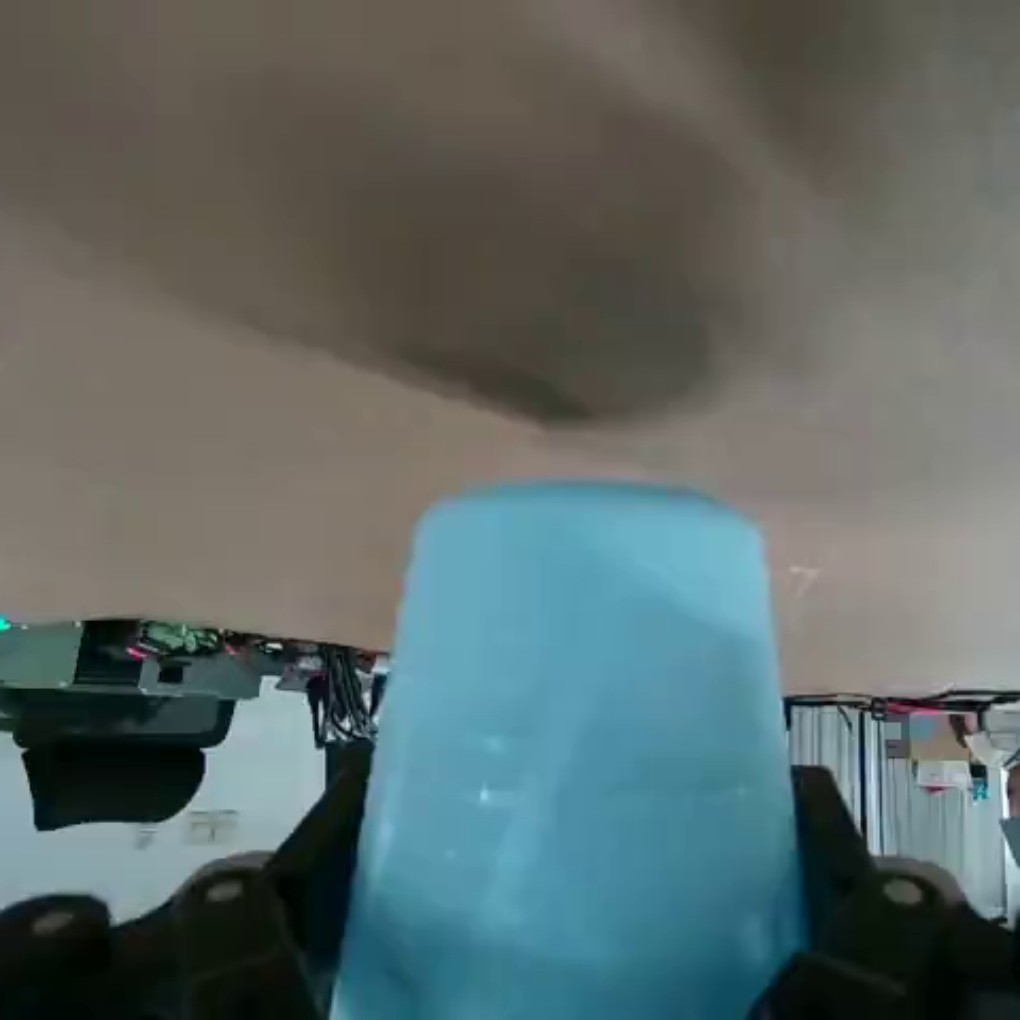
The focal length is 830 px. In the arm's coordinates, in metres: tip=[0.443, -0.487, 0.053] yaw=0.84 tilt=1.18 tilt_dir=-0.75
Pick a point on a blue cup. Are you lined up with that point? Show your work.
Blue cup: pixel (572, 742)
Going straight down, the gripper lands at: (615, 454)
Gap right in the image ≈ 0.001 m
Gap up in the image ≈ 0.057 m (as if seen from straight overhead; perspective puts the point's pixel below the landing spot)
Image right, in the arm's axes = (cos(yaw), sin(yaw)) = (cos(0.84), sin(0.84)) = (0.667, 0.745)
Image up, in the arm's axes = (-sin(yaw), cos(yaw)) = (-0.745, 0.667)
Move = gap right · image right + gap up · image up = 0.001 · (0.667, 0.745) + 0.057 · (-0.745, 0.667) = (-0.042, 0.039) m
Target = tip + move = (0.443, -0.487) + (-0.042, 0.039) = (0.401, -0.448) m
Distance to move = √((-0.042)² + 0.039²) = 0.057 m
Lined up (within 0.02 m)? 0.057 ≥ 0.02, so no
